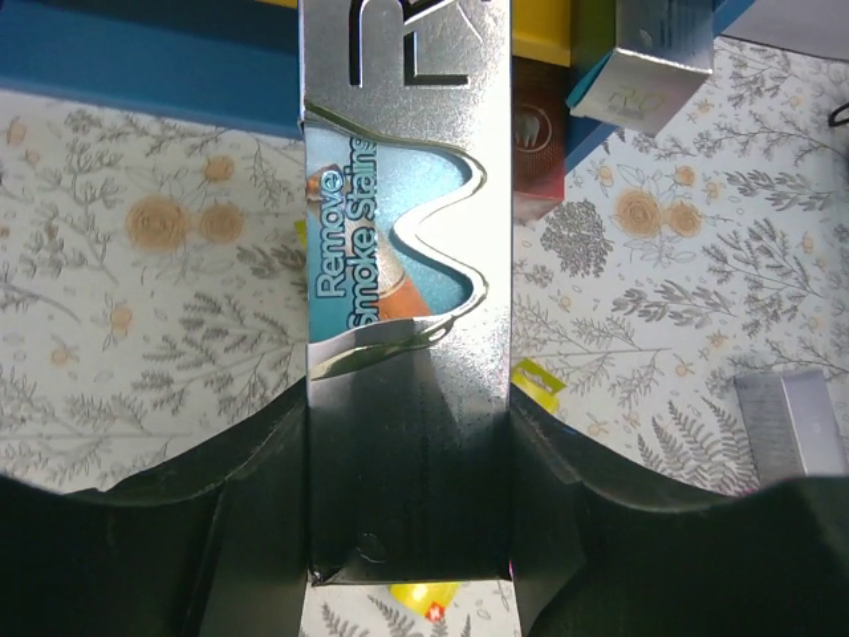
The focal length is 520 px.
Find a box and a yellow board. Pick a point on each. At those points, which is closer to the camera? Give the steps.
Box: pixel (641, 52), depth ≈ 21.4 cm
Yellow board: pixel (540, 20), depth ≈ 25.4 cm
Comparison: 21.4 < 25.4
Closer: box
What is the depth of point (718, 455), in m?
0.394
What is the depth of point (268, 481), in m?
0.086
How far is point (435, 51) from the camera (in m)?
0.115
